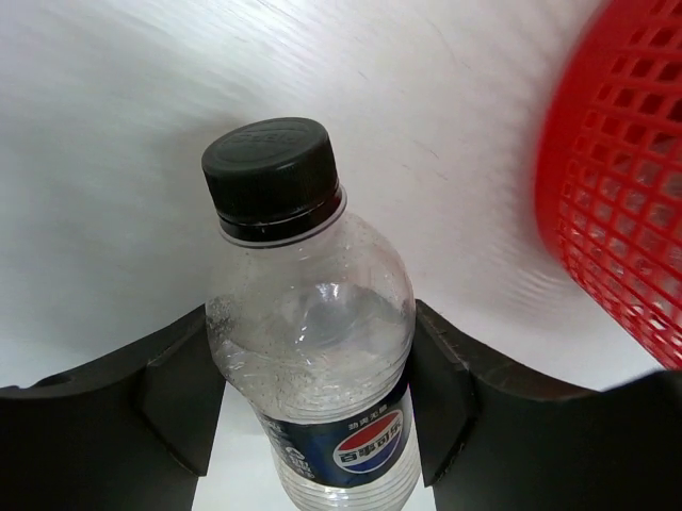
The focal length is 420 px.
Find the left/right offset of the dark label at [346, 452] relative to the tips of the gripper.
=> Right 1.0 cm.
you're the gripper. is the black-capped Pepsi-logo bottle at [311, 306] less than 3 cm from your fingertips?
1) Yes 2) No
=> 2
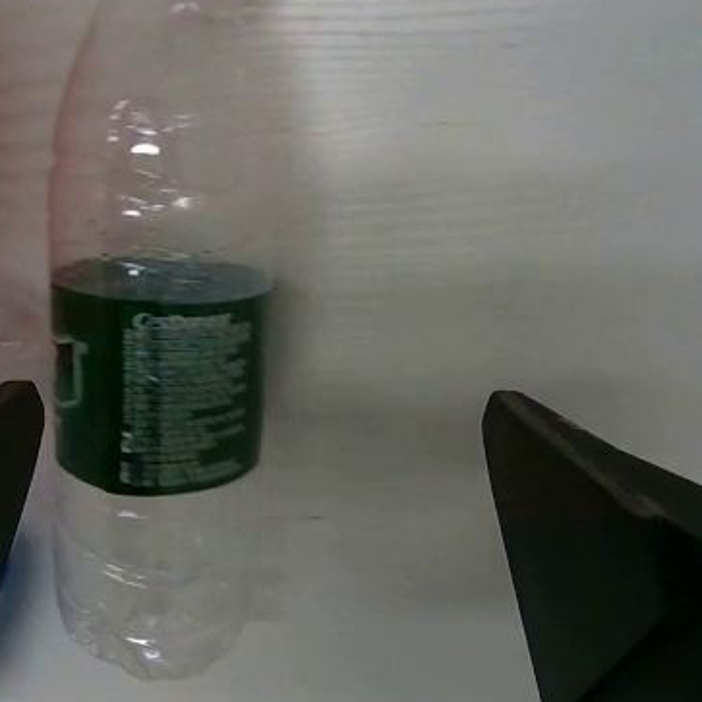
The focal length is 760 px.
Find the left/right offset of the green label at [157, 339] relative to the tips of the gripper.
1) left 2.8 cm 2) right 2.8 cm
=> 1
